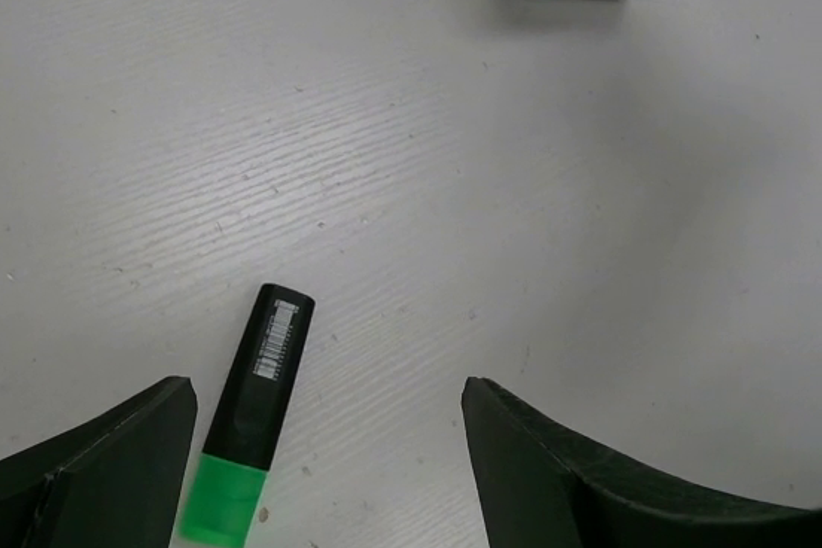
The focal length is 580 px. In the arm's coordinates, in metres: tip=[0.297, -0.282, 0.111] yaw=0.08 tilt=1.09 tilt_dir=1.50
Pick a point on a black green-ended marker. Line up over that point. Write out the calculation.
Black green-ended marker: at (250, 407)
Going straight down, the gripper lands at: (277, 405)
Error right in the picture ~ -0.010 m
Error up in the picture ~ 0.000 m
Picture right, in the arm's axes = (cos(yaw), sin(yaw)) = (cos(0.08), sin(0.08)) = (0.997, 0.080)
Picture up, in the arm's axes = (-sin(yaw), cos(yaw)) = (-0.080, 0.997)
Move = error right * picture right + error up * picture up = -0.010 * (0.997, 0.080) + 0.000 * (-0.080, 0.997) = (-0.010, -0.001) m
New position = tip + move = (0.297, -0.282) + (-0.010, -0.001) = (0.287, -0.283) m
Distance to move = sqrt((-0.010)**2 + (-0.001)**2) = 0.010 m
Lined up already (within 0.02 m)? 0.010 < 0.02, so yes
